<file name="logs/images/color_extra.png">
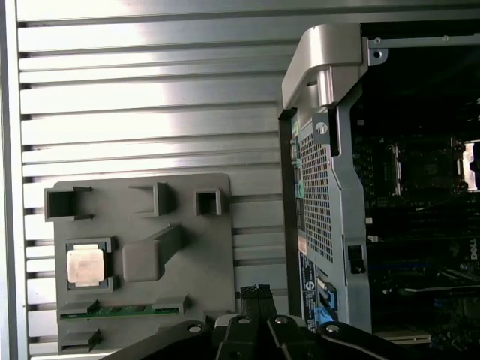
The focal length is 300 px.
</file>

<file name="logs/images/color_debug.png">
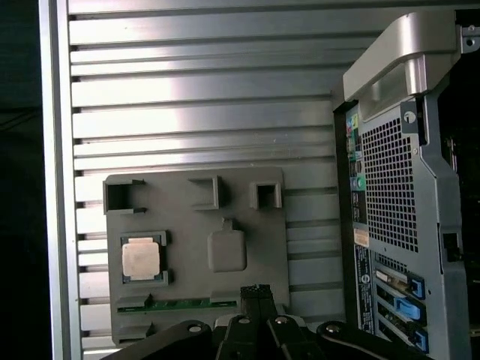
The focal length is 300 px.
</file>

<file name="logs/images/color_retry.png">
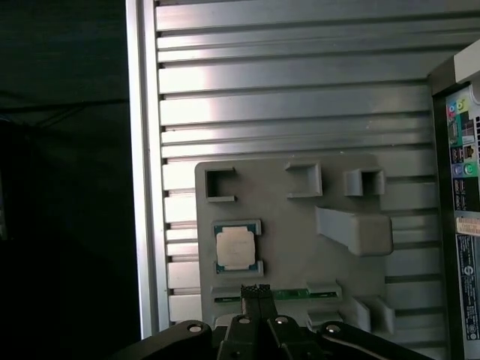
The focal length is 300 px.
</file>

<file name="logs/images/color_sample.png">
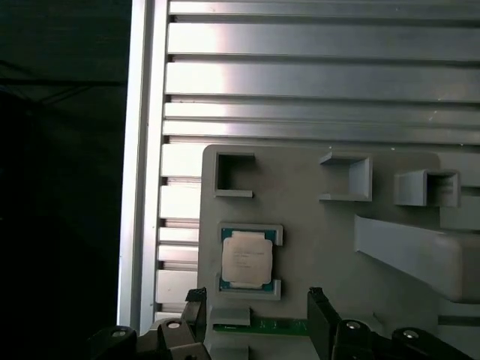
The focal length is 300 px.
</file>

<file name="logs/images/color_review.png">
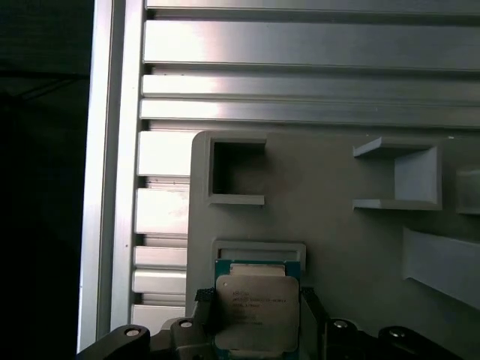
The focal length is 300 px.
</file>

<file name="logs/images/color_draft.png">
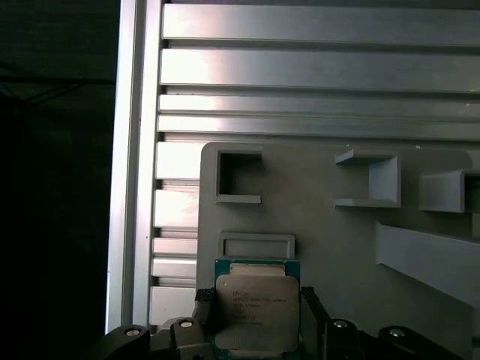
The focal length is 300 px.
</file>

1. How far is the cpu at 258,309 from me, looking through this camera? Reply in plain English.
Around 0.15 m.
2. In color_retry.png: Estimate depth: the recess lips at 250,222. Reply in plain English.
That's 0.34 m.
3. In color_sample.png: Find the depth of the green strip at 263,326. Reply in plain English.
Depth: 0.25 m.
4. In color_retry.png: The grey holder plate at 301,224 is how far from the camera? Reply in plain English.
0.35 m or so.
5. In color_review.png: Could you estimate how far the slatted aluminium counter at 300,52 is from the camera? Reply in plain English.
Somewhere near 0.21 m.
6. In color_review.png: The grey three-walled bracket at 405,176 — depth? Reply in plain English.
About 0.18 m from the camera.
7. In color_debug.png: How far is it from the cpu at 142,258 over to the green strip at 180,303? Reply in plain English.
That's roughly 0.07 m.
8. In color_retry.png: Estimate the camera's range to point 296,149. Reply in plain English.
Its depth is about 0.36 m.
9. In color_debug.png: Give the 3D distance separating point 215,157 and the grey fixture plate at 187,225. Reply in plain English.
My estimate is 0.09 m.
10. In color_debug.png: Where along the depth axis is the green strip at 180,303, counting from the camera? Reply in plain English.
Estimated at 0.35 m.
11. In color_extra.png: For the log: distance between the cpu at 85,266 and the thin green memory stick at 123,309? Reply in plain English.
It comes to 0.07 m.
